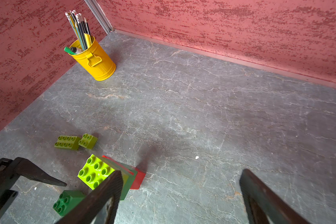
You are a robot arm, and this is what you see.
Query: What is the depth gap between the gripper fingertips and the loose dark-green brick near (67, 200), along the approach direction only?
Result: 9cm
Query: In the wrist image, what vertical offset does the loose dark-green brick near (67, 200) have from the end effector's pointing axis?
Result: 20cm down
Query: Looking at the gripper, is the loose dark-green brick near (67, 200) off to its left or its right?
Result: left
